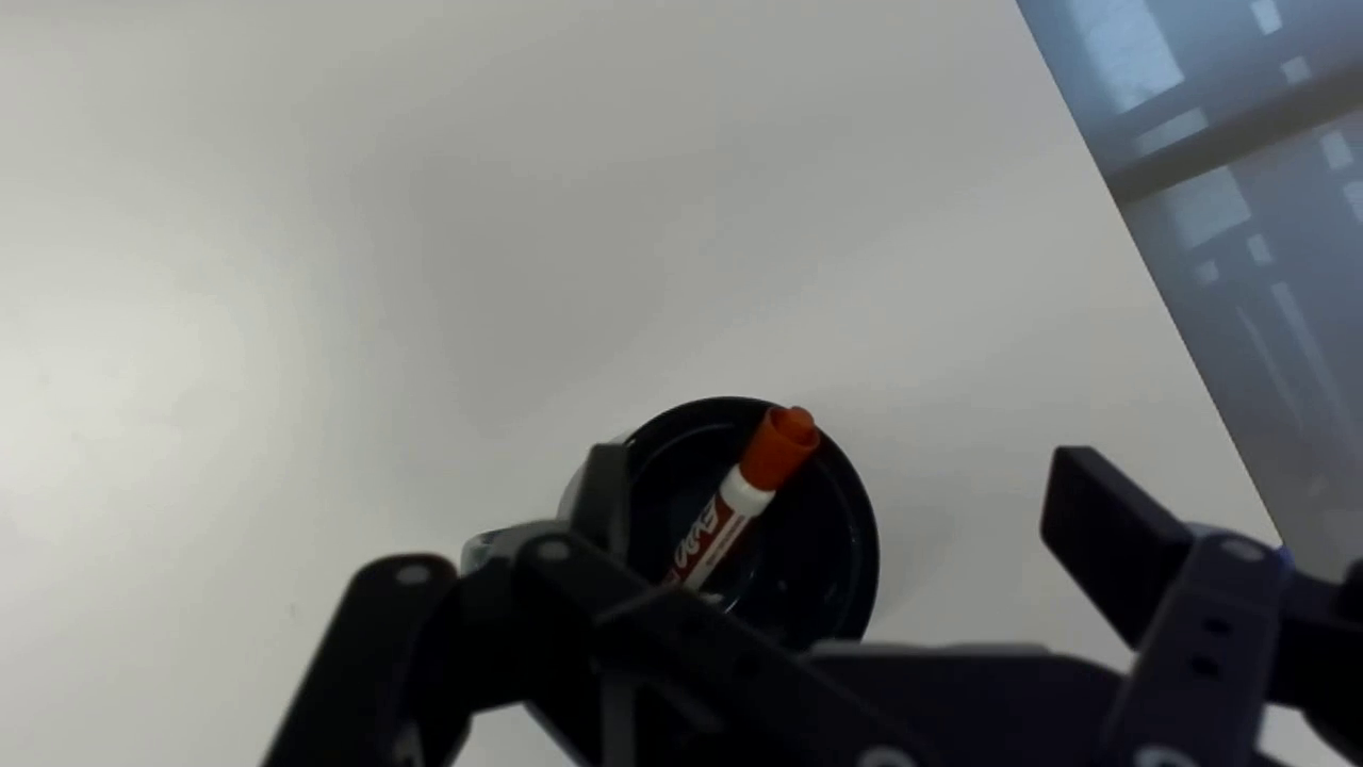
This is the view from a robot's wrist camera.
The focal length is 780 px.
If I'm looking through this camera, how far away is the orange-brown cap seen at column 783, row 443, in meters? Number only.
0.239
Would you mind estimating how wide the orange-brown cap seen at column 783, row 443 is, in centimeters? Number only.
1.7
